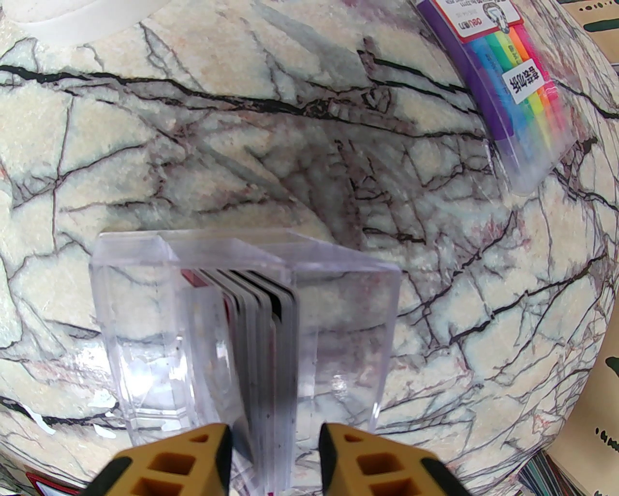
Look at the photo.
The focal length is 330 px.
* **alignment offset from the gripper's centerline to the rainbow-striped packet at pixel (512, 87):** Right by 0.138 m, up by 0.110 m.
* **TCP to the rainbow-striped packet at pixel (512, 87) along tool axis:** 0.106 m.
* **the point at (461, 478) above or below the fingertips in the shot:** Below.
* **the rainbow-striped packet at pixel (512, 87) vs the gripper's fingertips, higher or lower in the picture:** Higher.
